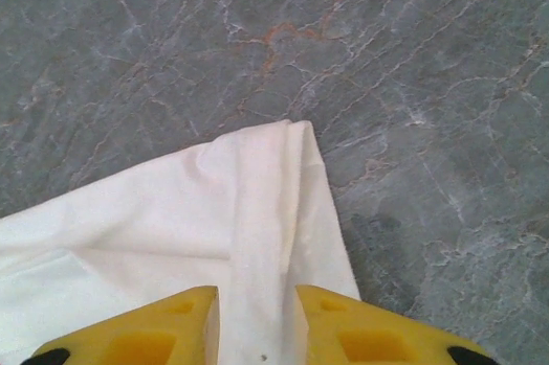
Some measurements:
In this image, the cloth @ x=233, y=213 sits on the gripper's left.
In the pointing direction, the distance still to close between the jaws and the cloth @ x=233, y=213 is 8.5 cm.
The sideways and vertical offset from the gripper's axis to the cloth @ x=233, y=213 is 1.0 cm left and 3.4 cm down.
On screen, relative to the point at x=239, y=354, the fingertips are higher.
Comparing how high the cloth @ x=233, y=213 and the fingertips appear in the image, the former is higher.
